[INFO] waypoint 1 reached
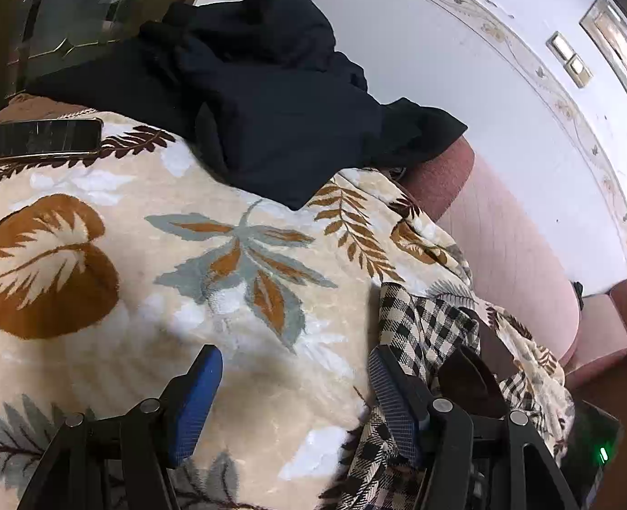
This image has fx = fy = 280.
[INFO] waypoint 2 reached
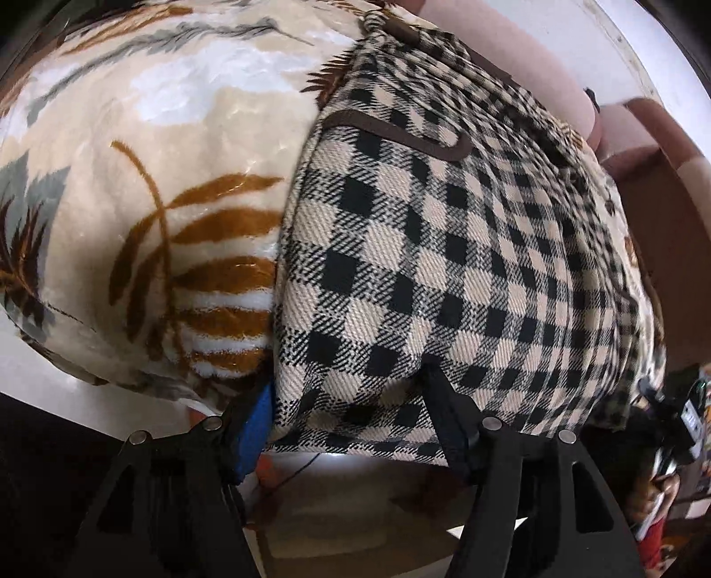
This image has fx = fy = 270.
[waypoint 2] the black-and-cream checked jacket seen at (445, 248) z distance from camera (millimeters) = 113
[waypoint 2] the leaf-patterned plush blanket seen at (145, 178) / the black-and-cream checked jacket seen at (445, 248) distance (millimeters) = 127
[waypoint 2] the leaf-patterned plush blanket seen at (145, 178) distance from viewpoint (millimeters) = 75
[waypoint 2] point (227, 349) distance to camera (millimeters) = 94
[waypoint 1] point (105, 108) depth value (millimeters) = 245
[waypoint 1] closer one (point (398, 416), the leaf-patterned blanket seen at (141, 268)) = point (398, 416)
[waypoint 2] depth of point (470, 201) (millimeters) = 126
